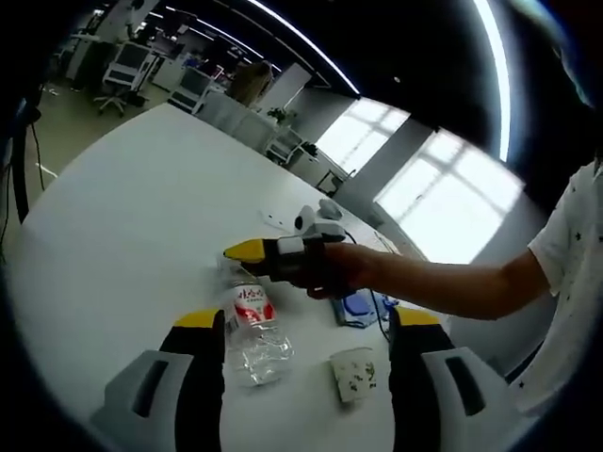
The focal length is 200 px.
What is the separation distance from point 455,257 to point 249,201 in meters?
2.501

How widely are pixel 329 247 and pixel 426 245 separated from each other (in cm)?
252.9

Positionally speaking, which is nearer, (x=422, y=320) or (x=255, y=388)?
(x=422, y=320)

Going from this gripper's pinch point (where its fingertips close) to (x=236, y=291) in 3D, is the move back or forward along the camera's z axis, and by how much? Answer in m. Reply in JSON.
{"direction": "forward", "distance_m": 0.077}

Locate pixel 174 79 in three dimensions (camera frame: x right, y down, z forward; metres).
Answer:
(-3.272, -3.565, 3.079)

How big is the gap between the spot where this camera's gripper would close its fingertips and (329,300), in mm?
307

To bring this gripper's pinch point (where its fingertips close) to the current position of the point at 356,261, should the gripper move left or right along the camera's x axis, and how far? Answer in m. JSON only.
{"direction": "right", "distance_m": 0.072}

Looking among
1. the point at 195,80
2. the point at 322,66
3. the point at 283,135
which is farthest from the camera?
the point at 322,66

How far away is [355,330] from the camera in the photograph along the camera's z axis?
0.375 meters

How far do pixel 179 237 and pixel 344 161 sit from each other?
3.903 meters

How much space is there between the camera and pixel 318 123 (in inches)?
187.90

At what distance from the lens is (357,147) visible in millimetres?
3696

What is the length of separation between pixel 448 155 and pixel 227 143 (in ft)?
9.912

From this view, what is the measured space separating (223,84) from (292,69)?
6.688ft

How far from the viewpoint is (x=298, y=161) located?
134.67 inches

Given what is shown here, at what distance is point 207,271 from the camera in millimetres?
249

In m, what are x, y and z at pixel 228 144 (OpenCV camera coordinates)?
(-0.327, -0.329, 0.735)

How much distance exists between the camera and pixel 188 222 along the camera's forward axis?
28.8 cm

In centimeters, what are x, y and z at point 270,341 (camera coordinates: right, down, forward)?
(-3.9, 12.8, 18.7)

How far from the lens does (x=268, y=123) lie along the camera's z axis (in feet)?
3.389

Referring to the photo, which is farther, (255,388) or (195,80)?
(195,80)

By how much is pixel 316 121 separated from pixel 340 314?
17.716 ft

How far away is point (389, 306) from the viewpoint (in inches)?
21.56

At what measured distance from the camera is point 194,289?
0.211m

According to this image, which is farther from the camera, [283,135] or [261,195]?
[283,135]

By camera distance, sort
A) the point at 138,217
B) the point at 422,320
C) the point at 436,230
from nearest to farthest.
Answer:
the point at 422,320, the point at 138,217, the point at 436,230

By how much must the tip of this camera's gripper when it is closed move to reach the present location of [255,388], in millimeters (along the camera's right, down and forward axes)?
(-55, 134, 35)
